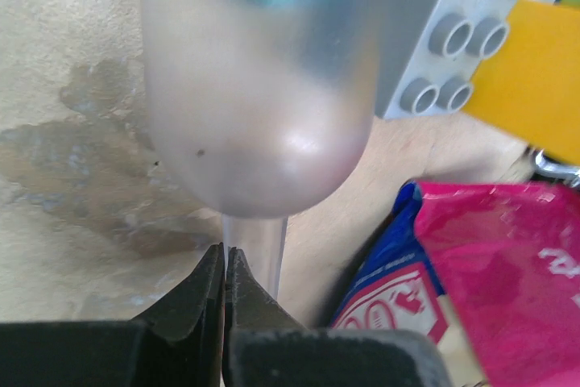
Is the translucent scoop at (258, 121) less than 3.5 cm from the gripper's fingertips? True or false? false
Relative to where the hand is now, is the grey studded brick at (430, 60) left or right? Right, no doubt.
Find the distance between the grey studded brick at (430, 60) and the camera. About 8.6 cm.
